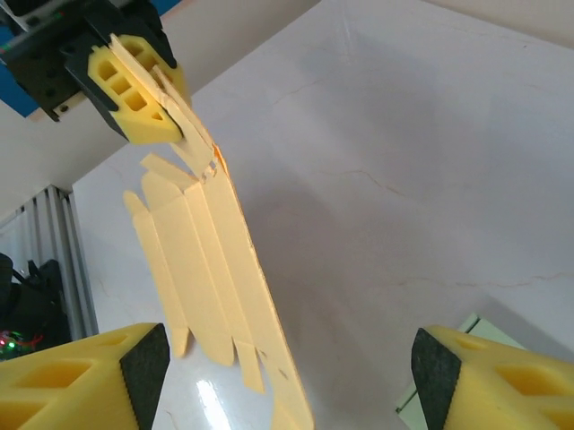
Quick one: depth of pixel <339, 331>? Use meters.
Approx. 0.358 meters
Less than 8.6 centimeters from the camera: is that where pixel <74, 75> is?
No
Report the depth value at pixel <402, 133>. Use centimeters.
Approx. 46.0 centimeters
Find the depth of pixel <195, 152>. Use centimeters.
Approx. 21.5 centimeters
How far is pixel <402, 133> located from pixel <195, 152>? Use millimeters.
Approx. 329 millimeters
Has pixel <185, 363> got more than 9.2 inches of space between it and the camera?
Yes
